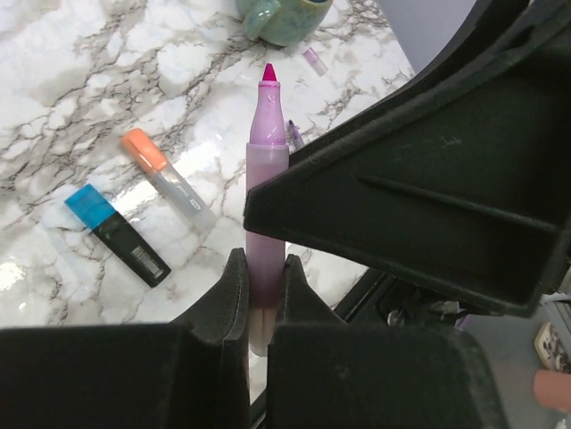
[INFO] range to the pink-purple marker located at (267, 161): 115 millimetres.
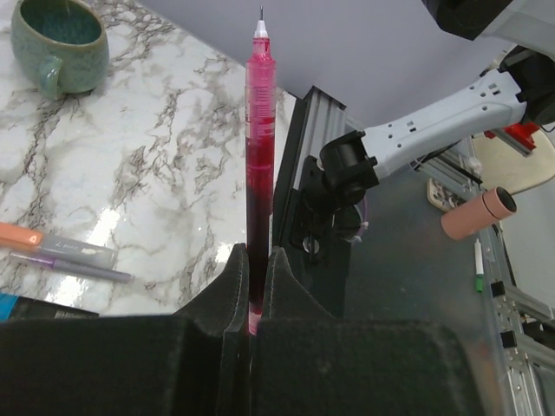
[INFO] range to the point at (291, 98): 711 millimetres.
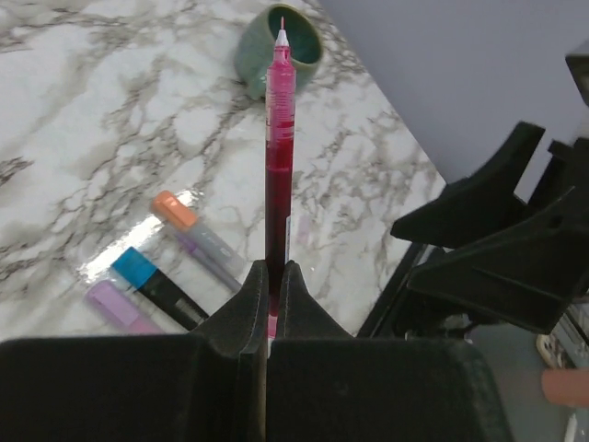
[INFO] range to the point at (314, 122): 550 millimetres.
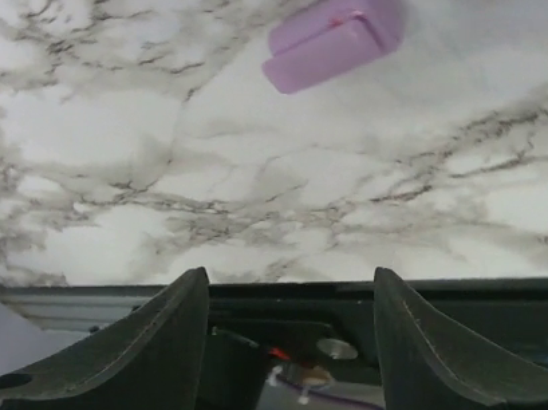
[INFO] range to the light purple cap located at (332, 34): 160 millimetres.
